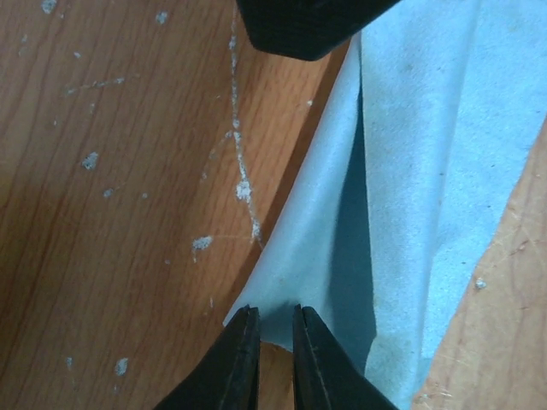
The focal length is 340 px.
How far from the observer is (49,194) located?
111 millimetres

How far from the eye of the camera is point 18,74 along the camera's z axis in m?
0.113

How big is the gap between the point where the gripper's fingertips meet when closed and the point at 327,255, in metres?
0.026

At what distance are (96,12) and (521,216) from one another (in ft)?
0.484

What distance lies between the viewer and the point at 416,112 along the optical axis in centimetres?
8.5

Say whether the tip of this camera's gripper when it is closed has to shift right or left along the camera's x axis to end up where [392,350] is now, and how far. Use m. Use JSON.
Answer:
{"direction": "right", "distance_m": 0.028}

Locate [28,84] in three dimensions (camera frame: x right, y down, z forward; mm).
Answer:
(-82, -41, 112)

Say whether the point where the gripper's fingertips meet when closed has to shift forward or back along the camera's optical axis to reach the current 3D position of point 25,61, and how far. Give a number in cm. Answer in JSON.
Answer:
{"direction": "forward", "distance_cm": 1.7}

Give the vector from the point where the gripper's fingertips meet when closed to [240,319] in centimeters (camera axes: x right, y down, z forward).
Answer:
(-0.9, -0.7, -1.3)

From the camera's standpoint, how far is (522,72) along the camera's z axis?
0.095 metres

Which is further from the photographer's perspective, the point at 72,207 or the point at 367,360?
the point at 72,207

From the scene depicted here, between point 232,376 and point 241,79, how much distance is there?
84 mm

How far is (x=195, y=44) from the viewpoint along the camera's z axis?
0.106 m

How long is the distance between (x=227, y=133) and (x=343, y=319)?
6.6 cm

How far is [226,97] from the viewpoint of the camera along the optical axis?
10.5cm

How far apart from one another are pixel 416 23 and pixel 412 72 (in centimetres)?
1.5

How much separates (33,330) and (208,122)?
0.091 meters

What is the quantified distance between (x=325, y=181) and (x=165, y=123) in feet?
0.179

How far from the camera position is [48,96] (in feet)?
0.365

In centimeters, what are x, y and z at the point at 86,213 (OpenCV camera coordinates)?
(-6.1, 0.2, 10.9)

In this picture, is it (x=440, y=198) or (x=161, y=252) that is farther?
(x=161, y=252)

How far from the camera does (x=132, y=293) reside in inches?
4.23

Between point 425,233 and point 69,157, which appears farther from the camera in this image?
point 69,157

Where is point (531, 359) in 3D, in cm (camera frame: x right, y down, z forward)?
(7.4, 4.4, 9.5)

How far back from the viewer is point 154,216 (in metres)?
0.107
